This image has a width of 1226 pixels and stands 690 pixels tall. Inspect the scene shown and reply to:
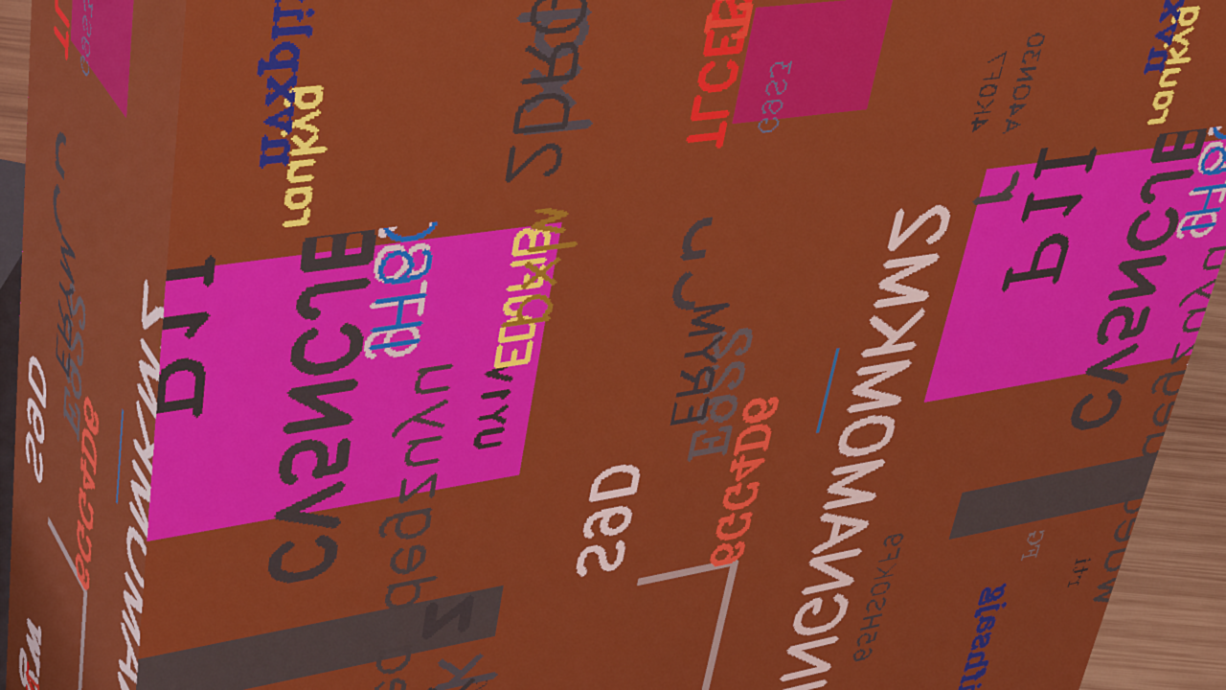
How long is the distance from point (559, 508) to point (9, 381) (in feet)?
0.43

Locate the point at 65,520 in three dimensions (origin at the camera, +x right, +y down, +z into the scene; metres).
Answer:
(-0.079, 0.025, 0.358)

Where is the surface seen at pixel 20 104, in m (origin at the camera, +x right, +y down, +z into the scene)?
(-0.175, -0.071, 0.729)

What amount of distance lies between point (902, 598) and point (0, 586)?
17.2 centimetres

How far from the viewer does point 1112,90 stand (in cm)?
36.7

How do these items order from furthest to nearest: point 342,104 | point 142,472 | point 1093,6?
point 1093,6 > point 142,472 > point 342,104

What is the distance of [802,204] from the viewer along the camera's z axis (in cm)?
34.9

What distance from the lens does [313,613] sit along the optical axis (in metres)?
0.35

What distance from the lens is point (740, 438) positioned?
0.37 m

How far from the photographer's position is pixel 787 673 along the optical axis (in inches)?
15.98

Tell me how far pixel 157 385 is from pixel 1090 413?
16.6cm

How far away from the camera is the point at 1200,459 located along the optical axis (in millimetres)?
1841

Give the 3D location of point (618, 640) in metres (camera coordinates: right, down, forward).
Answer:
(0.001, 0.046, 0.381)

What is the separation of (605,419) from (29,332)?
8.6cm

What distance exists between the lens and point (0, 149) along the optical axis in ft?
2.31

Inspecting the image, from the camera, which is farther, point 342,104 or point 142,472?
point 142,472

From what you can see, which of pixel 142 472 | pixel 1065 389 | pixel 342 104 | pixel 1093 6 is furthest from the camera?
pixel 1065 389

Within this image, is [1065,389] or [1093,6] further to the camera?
[1065,389]

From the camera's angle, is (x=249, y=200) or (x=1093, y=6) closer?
(x=249, y=200)

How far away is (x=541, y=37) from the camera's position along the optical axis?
0.31 m

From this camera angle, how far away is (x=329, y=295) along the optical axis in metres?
0.32

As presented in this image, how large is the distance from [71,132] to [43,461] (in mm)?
58

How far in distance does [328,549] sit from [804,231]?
0.266 ft
